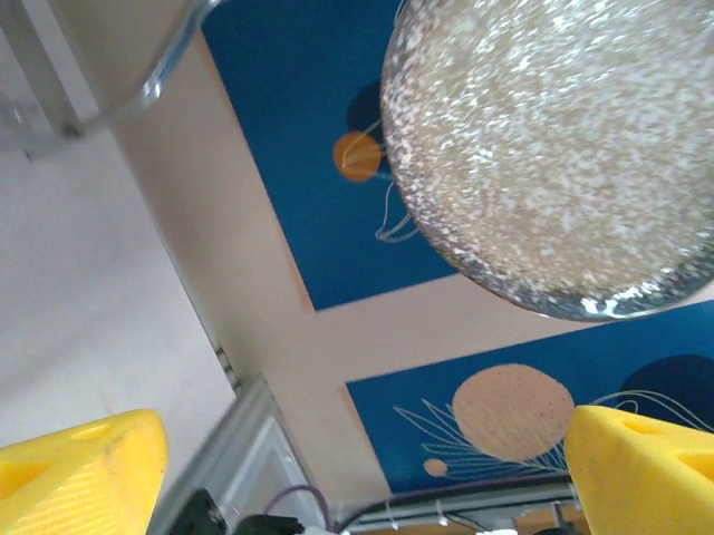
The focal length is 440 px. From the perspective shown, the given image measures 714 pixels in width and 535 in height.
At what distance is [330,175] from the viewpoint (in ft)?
1.882

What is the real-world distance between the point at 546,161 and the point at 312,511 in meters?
0.677

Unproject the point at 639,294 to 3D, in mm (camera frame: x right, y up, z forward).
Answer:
(184, -18, 283)

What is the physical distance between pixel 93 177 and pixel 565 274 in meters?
0.479

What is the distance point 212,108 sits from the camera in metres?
0.568

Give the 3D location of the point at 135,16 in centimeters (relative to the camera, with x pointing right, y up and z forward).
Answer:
(-27.9, 31.5, 54.5)

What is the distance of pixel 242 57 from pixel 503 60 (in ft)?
1.186

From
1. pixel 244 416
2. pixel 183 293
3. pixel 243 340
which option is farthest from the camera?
pixel 243 340

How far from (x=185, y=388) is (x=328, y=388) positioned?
0.762 ft

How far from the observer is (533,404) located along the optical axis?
25.15 inches

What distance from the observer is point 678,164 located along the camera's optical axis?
29.1cm

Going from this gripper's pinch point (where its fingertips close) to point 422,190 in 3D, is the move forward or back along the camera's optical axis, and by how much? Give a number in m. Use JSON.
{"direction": "forward", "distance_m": 0.200}

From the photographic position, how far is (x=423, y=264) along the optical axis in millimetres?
595

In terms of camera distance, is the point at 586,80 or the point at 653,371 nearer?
the point at 586,80

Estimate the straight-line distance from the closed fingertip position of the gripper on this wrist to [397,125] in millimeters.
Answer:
234

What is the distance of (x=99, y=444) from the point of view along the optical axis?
0.246ft

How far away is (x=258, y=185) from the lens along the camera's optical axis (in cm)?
59.4

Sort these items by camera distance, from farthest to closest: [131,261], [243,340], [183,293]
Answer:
[243,340] > [183,293] > [131,261]

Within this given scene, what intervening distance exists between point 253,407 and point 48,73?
47.8 cm

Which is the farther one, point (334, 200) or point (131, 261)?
point (334, 200)

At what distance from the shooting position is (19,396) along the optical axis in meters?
0.347

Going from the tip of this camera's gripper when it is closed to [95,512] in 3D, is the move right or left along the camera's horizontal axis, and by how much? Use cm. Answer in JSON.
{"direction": "left", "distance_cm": 4.5}

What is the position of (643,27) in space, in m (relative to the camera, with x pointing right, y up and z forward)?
(0.194, 0.163, 0.296)

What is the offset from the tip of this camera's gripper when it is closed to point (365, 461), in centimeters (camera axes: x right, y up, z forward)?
(1.1, -29.0, 63.3)

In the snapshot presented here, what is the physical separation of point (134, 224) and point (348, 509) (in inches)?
22.72

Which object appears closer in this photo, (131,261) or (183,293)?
(131,261)

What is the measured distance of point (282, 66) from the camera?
0.537 metres
